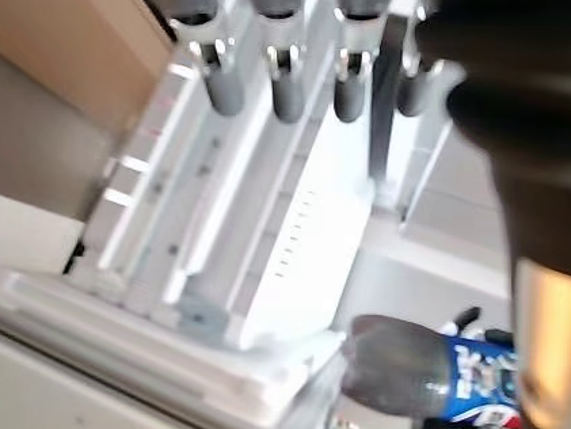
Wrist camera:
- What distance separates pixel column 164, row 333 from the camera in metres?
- Around 0.284 m.
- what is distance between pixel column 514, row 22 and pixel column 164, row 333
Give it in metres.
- It comes to 0.275 m.
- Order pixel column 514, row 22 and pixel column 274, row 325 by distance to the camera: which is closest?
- It looks like pixel column 514, row 22 is nearer.
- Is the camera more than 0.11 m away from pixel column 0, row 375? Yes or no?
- Yes
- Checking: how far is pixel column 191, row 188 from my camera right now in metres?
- I'd estimate 0.332 m.
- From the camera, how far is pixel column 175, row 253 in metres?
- Maybe 0.318 m.
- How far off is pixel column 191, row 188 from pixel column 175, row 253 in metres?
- 0.051 m or so.
